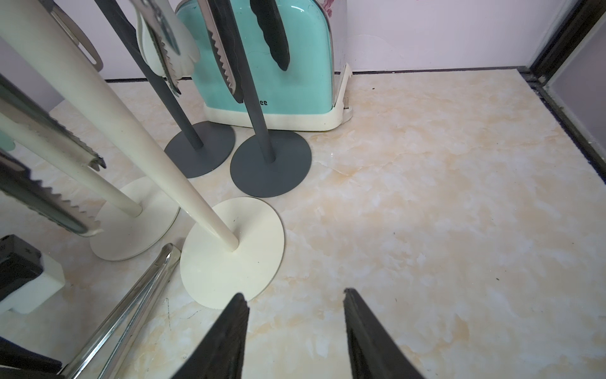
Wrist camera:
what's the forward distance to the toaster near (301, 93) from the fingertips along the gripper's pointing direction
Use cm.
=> 28.7
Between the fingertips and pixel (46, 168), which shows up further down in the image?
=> the fingertips
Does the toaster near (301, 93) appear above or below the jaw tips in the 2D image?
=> above
